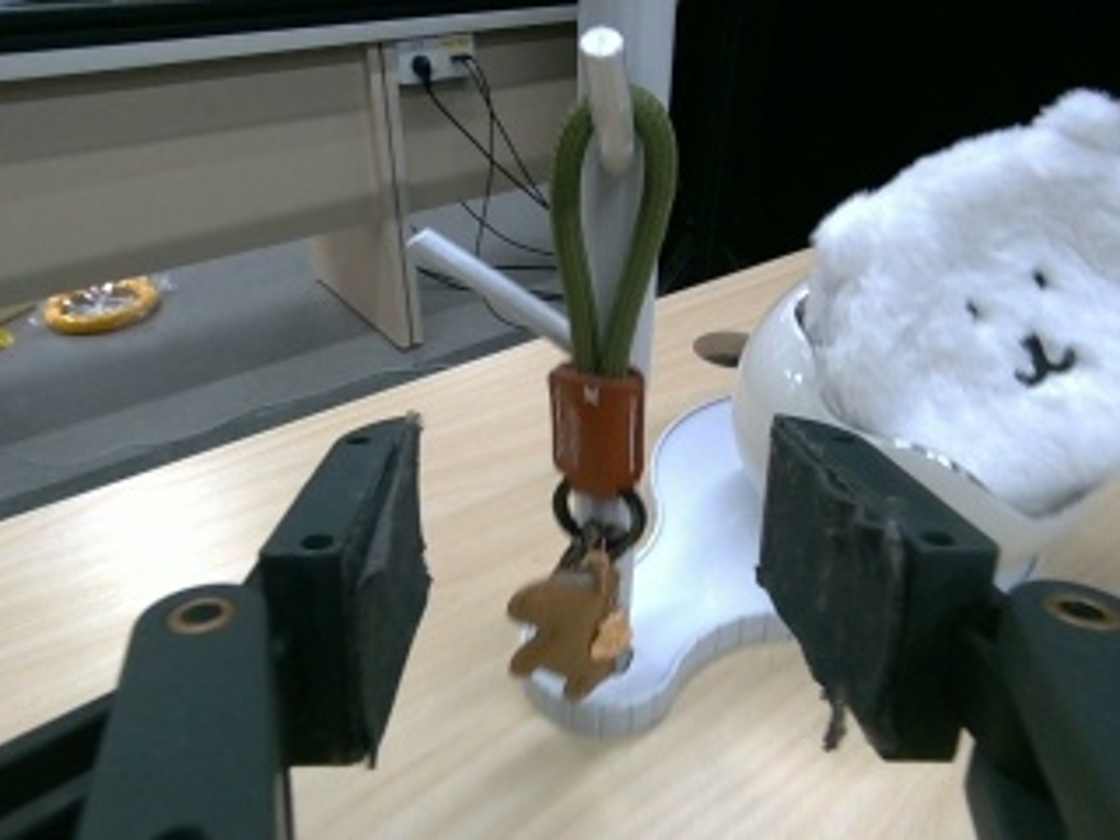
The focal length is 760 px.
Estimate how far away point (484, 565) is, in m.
0.329
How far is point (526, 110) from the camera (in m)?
1.689
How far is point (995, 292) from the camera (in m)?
0.259
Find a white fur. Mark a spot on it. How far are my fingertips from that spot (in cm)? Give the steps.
Where the fingertips would meet: pixel (604, 463), depth ~ 11.2 cm
White fur: pixel (1037, 197), depth ~ 25.4 cm
Forward = object depth - fingertip depth = 25.4 - 11.2 = 14.2 cm
Right of the fingertips ~ 16.0 cm
Down from the fingertips ~ -8.1 cm
Total distance = sqrt(forward**2 + right**2 + down**2) = sqrt(14.2**2 + 16.0**2 + (-8.1)**2) = 22.9 cm
